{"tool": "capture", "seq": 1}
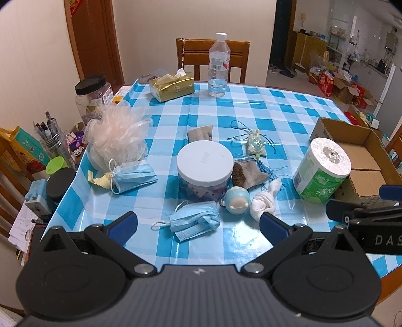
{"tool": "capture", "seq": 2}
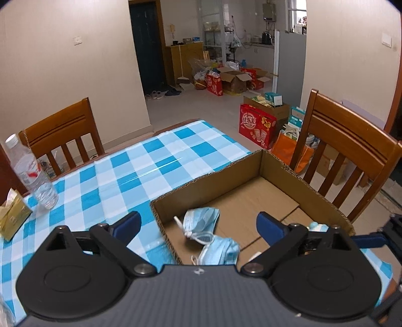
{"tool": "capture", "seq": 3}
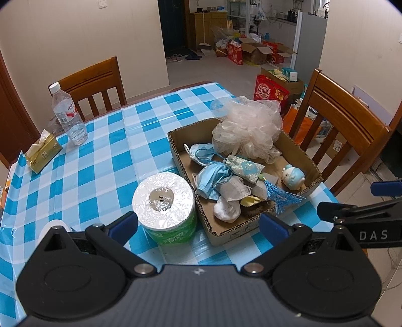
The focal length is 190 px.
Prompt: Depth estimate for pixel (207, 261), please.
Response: ~0.303 meters

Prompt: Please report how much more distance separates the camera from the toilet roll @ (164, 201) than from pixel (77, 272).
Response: ~0.227 meters

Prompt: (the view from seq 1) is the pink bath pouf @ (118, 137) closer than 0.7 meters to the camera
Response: yes

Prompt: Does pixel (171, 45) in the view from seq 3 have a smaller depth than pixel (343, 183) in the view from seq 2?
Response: no

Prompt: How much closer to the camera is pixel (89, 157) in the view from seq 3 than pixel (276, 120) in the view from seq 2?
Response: 1.060 meters

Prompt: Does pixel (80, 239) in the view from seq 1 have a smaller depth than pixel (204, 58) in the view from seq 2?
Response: yes

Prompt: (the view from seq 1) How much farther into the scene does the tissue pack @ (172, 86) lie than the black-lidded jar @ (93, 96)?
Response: ~0.146 meters

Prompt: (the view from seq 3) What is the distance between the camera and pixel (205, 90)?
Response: ~0.670 meters

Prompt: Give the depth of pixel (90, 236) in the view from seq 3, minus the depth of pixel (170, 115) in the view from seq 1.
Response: -0.446 meters

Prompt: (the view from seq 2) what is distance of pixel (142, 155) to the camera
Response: ~0.516 meters

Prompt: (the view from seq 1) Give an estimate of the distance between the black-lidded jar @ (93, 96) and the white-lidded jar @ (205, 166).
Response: ~0.355 meters

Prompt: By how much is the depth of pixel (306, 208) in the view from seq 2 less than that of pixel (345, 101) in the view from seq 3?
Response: 0.174 meters

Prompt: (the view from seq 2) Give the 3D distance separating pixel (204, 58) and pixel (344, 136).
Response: ~3.605 meters

